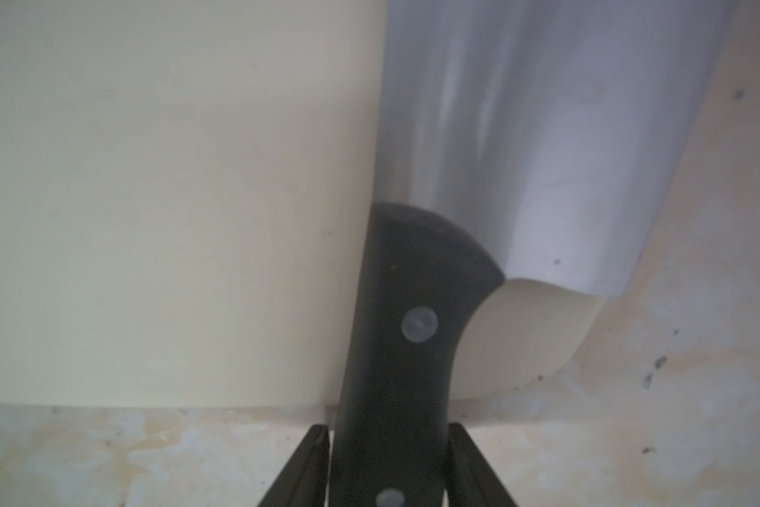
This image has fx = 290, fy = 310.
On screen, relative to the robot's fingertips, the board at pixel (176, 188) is higher.
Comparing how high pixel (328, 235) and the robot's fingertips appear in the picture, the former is higher.
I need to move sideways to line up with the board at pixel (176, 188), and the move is 5 centimetres to the left.
